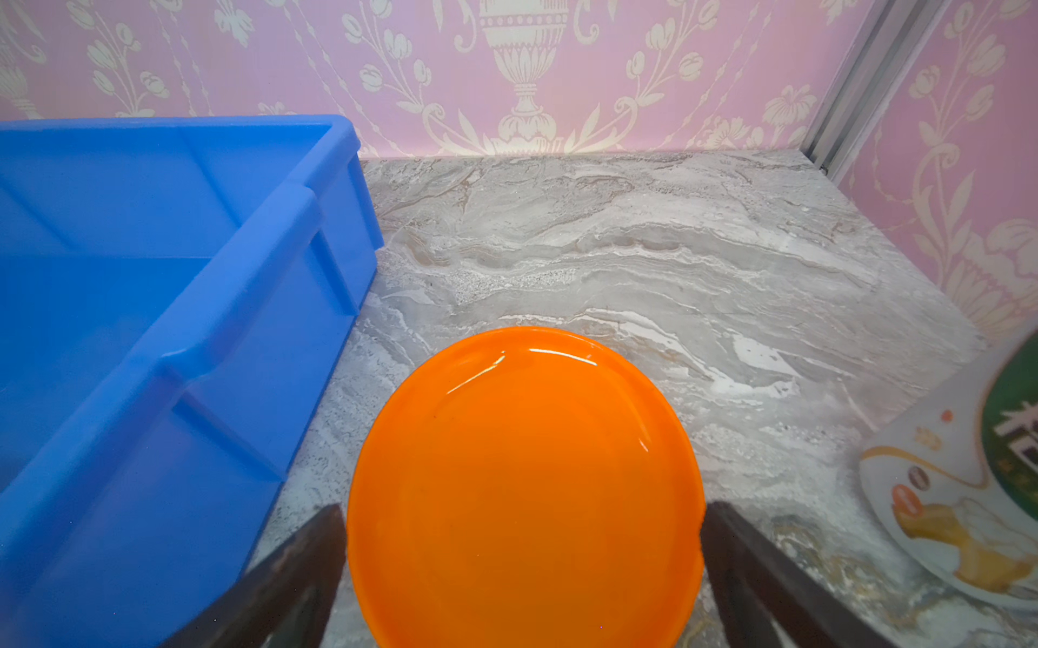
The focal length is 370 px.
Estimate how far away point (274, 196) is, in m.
0.16
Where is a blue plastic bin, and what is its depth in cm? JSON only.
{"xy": [192, 239], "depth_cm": 27.3}
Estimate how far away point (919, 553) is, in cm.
14.5
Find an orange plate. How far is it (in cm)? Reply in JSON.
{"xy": [524, 518], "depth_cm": 15.8}
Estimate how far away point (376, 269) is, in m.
0.27
